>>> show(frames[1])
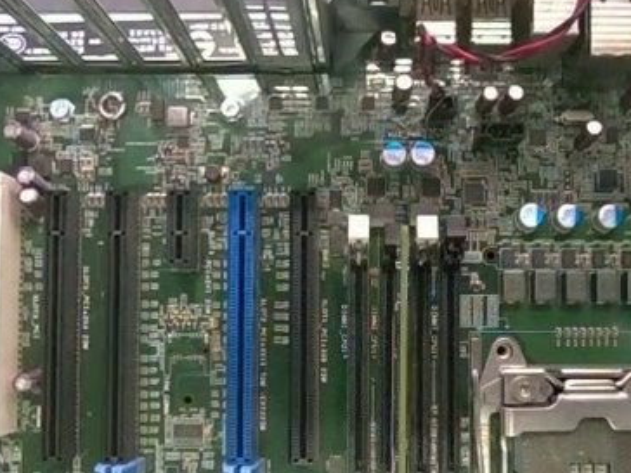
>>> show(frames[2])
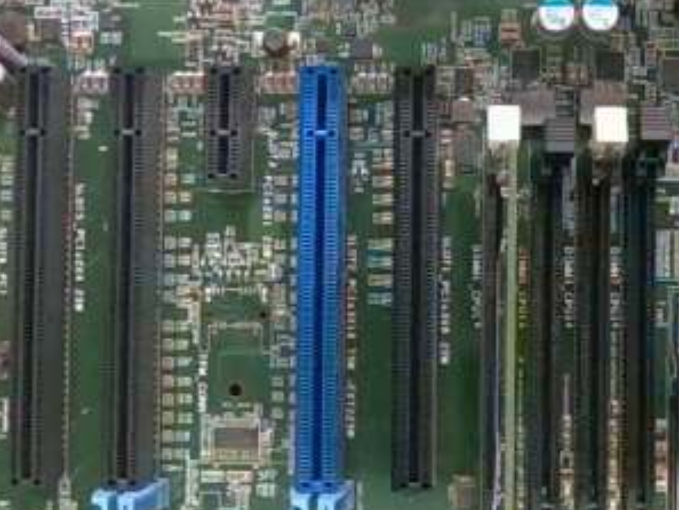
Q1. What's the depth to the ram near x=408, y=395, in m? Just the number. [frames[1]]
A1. 0.221

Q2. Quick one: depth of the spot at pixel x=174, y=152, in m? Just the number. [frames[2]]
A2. 0.210

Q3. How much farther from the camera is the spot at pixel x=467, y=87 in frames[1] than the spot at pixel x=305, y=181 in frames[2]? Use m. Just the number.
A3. 0.036

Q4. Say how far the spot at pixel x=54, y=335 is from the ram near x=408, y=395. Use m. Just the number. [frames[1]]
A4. 0.120

